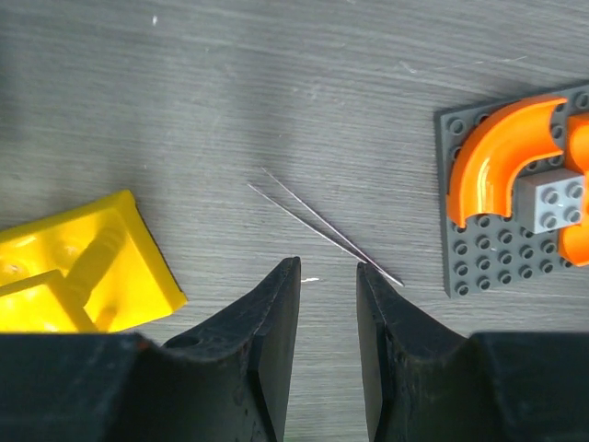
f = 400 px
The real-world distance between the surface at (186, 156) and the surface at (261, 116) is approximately 0.047 m.
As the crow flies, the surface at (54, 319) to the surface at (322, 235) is 0.146 m.
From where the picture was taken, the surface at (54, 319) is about 0.150 m away.
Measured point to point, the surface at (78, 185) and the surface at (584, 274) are 0.349 m apart.
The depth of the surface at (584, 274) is 0.284 m.
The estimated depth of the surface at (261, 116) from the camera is 0.220 m.
